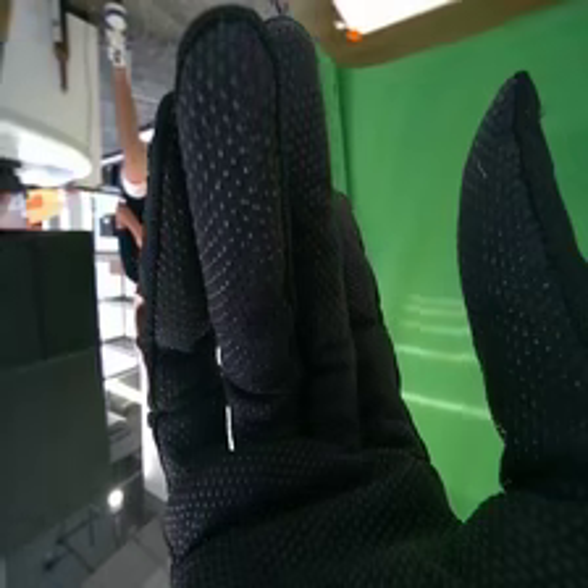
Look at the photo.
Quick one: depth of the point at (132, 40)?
Roughly 2032 mm from the viewpoint.
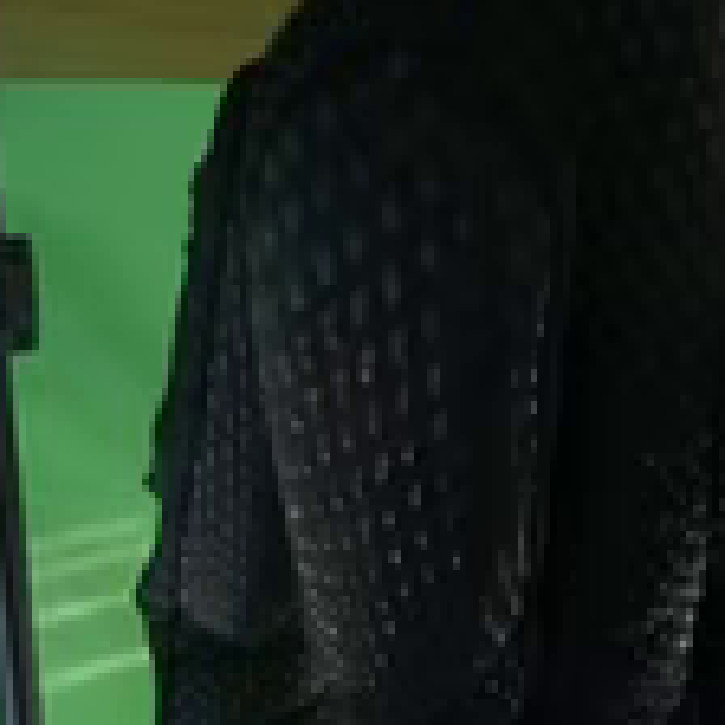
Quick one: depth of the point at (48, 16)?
Roughly 313 mm from the viewpoint.
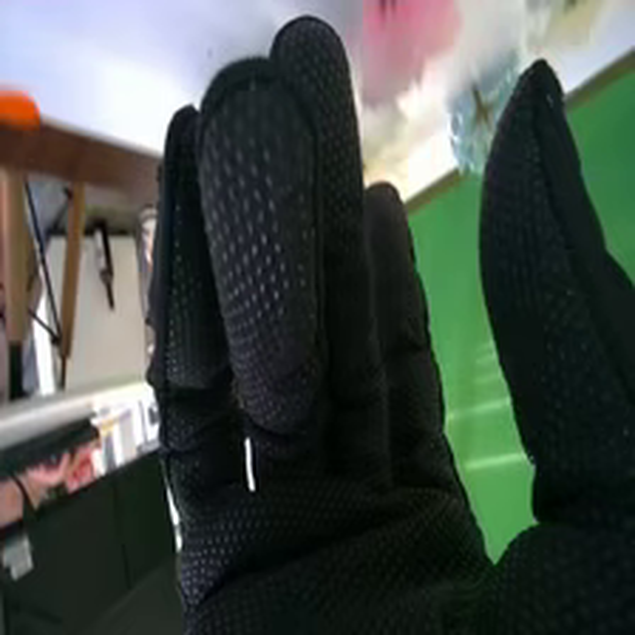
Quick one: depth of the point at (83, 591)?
Roughly 628 mm from the viewpoint.
